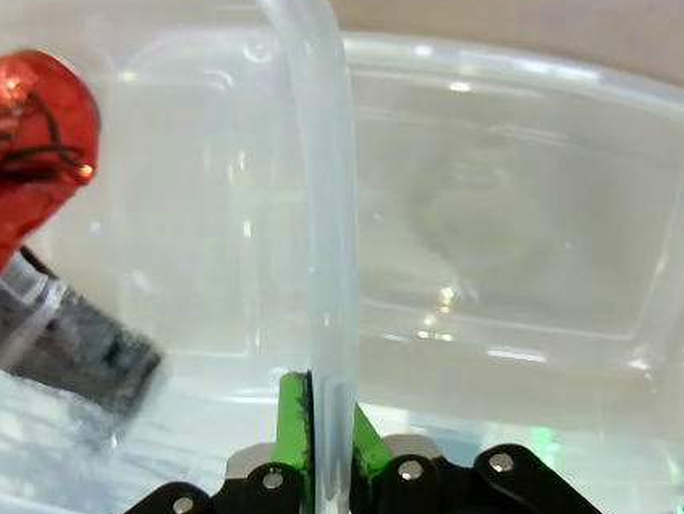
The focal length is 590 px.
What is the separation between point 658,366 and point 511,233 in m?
0.141

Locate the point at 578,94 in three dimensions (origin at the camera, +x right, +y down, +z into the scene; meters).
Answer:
(0.125, -0.085, 0.285)

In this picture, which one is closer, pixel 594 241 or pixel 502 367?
pixel 594 241

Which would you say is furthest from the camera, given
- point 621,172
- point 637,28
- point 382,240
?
point 382,240

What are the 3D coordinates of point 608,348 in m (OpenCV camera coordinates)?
(0.169, 0.056, 0.343)

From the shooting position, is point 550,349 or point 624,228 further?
point 550,349

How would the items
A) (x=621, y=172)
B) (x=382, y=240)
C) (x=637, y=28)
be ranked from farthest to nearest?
(x=382, y=240), (x=621, y=172), (x=637, y=28)

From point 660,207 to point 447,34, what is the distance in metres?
0.154

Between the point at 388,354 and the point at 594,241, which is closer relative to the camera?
the point at 594,241

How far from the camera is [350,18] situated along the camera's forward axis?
288 mm

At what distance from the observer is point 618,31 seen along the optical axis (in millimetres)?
267

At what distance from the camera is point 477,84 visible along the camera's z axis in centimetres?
29.2

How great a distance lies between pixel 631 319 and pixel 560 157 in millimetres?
114

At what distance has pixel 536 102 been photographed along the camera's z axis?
290 millimetres

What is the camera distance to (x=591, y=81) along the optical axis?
0.280m

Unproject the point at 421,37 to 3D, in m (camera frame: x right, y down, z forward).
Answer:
(0.042, -0.113, 0.287)

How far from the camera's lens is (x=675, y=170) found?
0.291m

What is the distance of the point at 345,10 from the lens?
28.7 centimetres

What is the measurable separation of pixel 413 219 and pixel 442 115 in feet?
0.201

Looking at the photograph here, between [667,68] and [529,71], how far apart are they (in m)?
0.078

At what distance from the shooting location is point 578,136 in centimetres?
29.4

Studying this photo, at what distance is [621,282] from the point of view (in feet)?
1.061

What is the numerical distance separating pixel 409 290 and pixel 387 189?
63 millimetres
